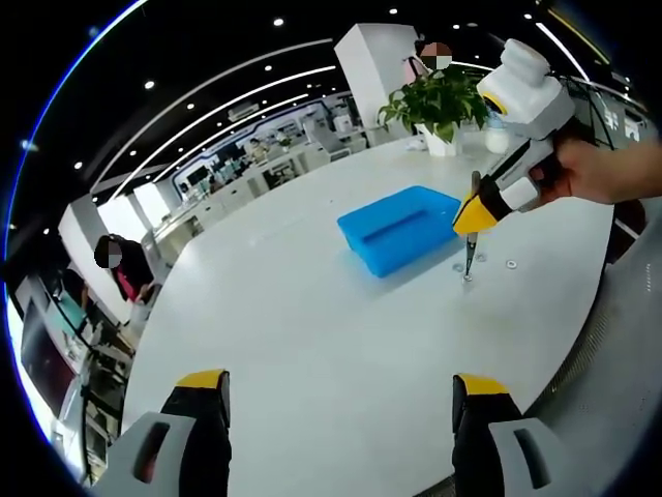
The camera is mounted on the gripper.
### Along the viewing direction, how far away is the point at (261, 364)?
[A] 63 millimetres [B] 246 millimetres [C] 124 millimetres
[B]

### Please report the distance between the lens and the point at (226, 100).
[A] 6001 millimetres [B] 2899 millimetres
[B]

### How far is the point at (261, 364) from the point at (226, 100)?
[A] 4921 millimetres [B] 2803 millimetres
[A]

